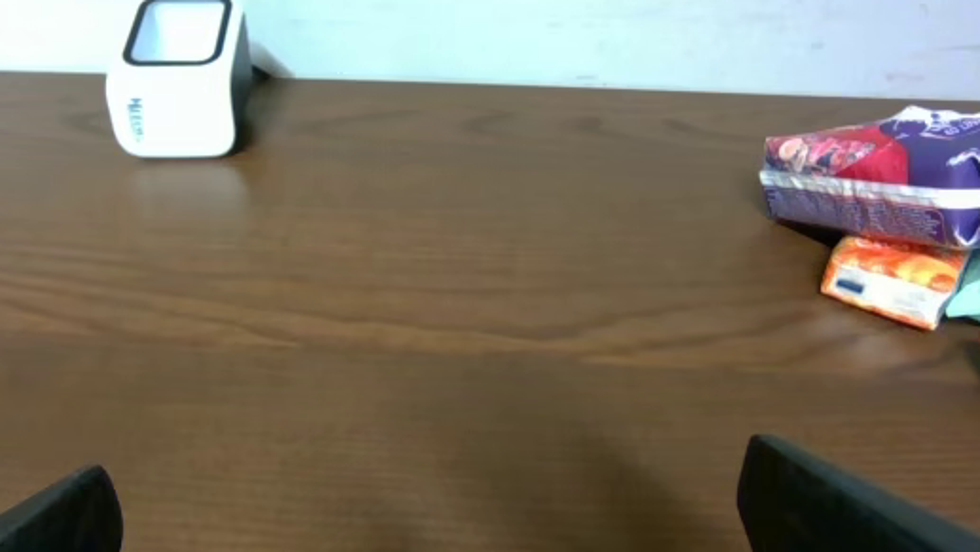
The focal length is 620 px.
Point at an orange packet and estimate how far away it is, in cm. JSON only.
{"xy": [895, 277], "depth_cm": 31.2}
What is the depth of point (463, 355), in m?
0.306
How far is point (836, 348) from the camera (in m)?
0.310
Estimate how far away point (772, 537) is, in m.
0.087
